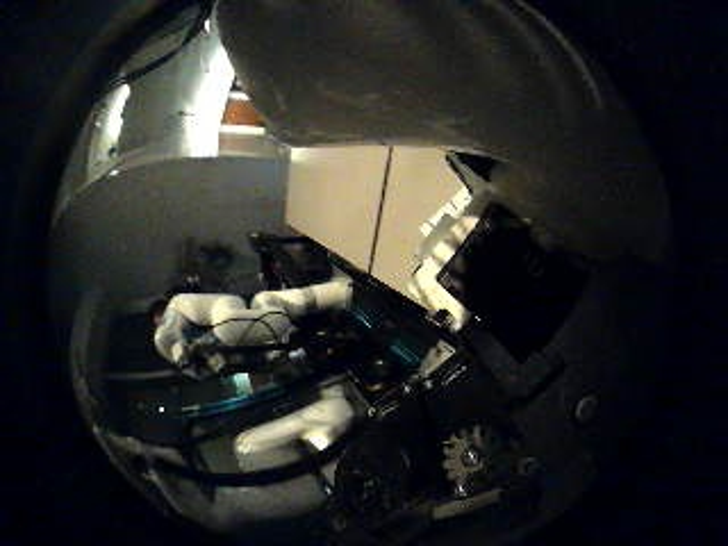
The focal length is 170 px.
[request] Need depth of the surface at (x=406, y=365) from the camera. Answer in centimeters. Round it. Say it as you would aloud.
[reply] Forty-six centimetres
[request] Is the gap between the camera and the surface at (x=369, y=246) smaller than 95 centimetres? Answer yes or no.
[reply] Yes
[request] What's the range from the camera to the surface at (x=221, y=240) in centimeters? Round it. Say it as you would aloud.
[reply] One hundred eighty-two centimetres
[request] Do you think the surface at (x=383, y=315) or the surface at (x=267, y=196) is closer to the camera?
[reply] The surface at (x=383, y=315)
